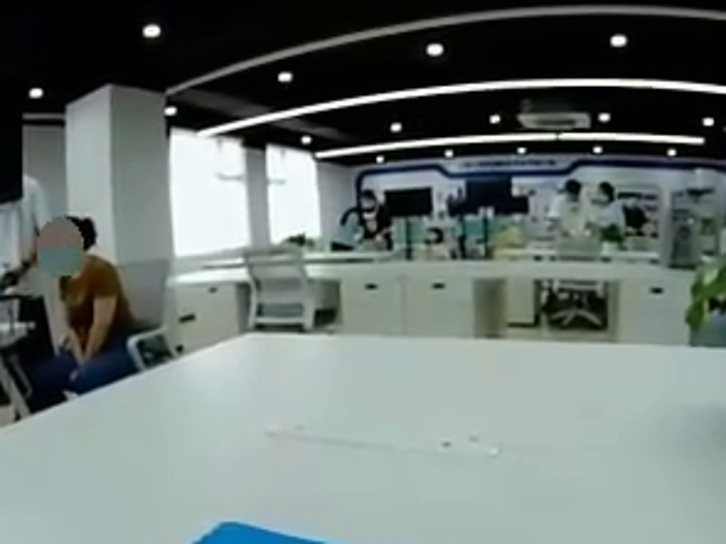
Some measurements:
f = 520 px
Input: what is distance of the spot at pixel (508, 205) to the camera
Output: 5.25 m
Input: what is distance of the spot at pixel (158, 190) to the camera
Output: 4.37 m
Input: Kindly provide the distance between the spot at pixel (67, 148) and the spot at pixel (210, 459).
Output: 4.52 m
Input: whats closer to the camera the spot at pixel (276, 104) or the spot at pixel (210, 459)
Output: the spot at pixel (210, 459)
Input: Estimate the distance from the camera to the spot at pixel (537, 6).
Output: 3.23 m
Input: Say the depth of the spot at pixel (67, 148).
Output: 4.07 m
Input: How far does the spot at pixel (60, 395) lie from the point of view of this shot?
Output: 2.01 m
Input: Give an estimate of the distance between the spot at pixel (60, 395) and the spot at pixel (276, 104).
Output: 3.96 m
